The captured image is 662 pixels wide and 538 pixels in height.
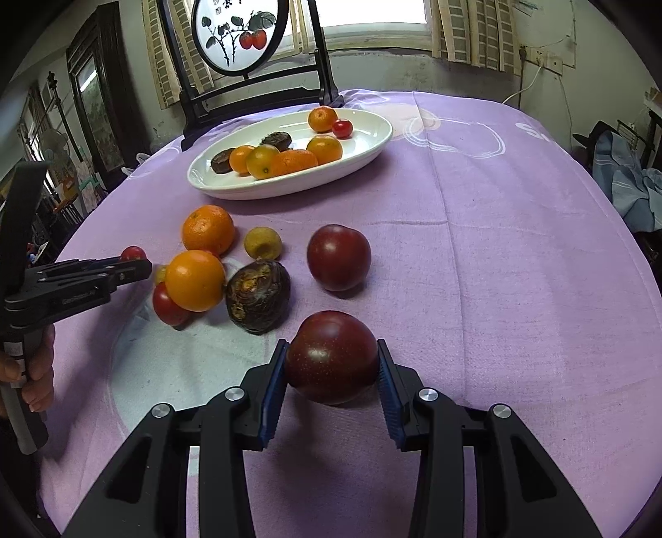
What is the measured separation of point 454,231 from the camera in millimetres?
177

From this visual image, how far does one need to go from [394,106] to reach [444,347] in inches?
16.99

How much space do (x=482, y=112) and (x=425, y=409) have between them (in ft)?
1.69

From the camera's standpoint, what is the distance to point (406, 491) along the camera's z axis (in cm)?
8.3

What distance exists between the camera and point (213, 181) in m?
0.27

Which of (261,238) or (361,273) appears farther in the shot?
(261,238)

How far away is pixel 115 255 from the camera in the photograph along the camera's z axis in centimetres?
23.8

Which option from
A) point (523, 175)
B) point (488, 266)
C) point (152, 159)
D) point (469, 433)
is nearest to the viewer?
point (469, 433)

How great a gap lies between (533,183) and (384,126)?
0.19m

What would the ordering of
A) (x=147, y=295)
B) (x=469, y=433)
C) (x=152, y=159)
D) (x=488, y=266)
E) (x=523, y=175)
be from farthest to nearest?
1. (x=152, y=159)
2. (x=523, y=175)
3. (x=147, y=295)
4. (x=488, y=266)
5. (x=469, y=433)

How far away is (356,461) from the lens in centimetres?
9.7

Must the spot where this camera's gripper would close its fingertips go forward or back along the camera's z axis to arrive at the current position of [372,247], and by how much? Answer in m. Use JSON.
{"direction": "forward", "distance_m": 0.050}

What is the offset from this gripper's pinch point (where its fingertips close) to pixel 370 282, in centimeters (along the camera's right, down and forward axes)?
(2.3, -3.6, 3.2)

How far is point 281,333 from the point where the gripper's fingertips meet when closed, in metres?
0.04

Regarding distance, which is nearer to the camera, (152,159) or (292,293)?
(292,293)

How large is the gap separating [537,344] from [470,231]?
100 mm

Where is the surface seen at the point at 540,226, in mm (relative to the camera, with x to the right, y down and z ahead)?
(181, -48, 164)

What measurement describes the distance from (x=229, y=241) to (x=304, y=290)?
81mm

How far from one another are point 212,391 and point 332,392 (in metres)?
0.08

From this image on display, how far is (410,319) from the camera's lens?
0.14m

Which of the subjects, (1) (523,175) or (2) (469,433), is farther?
(1) (523,175)

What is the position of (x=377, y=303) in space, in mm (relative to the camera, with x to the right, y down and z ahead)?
(27, 13, 150)

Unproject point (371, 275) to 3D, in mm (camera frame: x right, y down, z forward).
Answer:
(25, -4, 164)

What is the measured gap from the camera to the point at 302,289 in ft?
0.54

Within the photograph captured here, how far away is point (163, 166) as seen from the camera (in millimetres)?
404

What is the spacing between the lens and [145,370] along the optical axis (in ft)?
0.45

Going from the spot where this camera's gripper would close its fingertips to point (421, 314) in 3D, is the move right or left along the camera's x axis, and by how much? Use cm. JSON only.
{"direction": "right", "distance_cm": 5.1}
